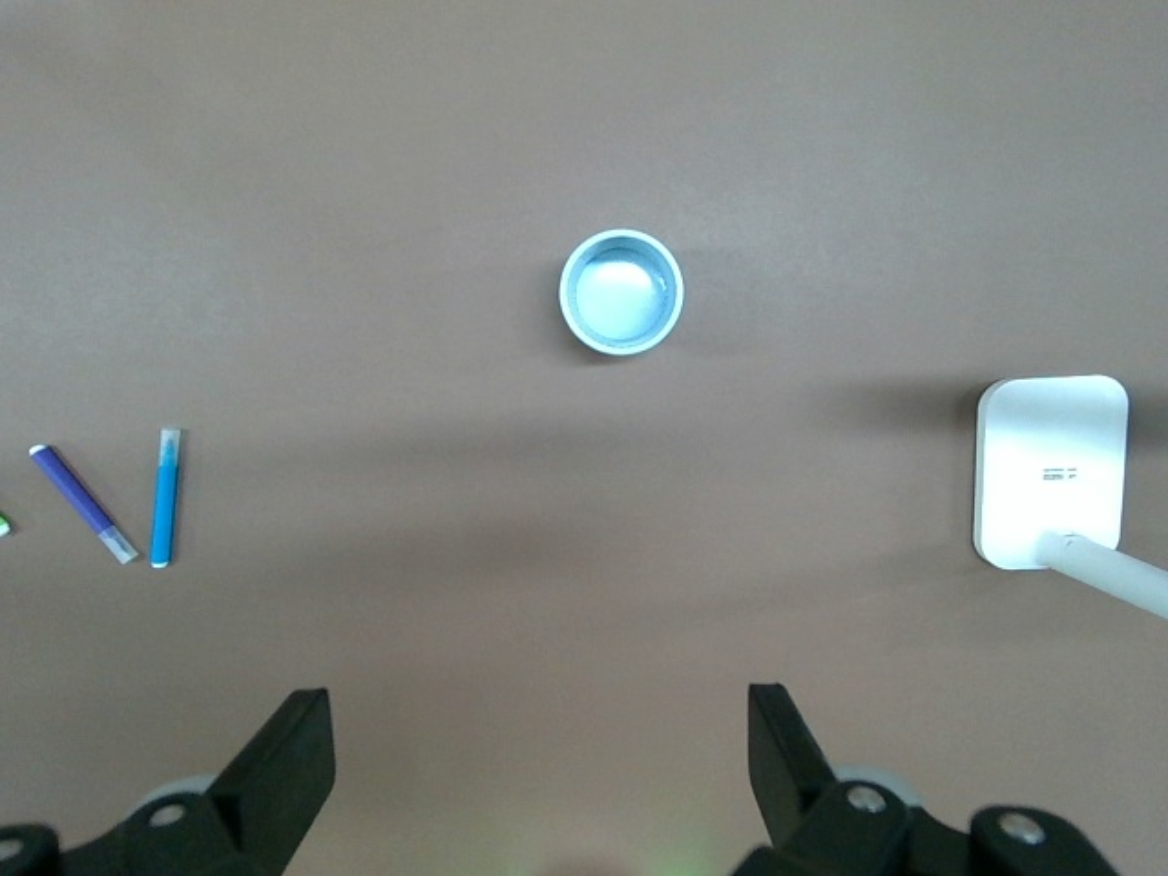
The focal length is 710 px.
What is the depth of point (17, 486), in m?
0.65
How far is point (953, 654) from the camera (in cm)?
65.2
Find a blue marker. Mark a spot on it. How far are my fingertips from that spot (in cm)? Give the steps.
Where the fingertips would meet: pixel (541, 698), depth ≈ 16.4 cm
Blue marker: pixel (50, 464), depth ≈ 63.8 cm
Forward = object depth - fingertip depth = 63.8 - 16.4 = 47.4 cm
Right of the fingertips ≈ -48.0 cm
Down from the fingertips ≈ -3.8 cm
Distance = sqrt(forward^2 + right^2 + down^2) = sqrt(47.4^2 + (-48.0)^2 + (-3.8)^2) = 67.6 cm
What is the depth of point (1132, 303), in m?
0.59
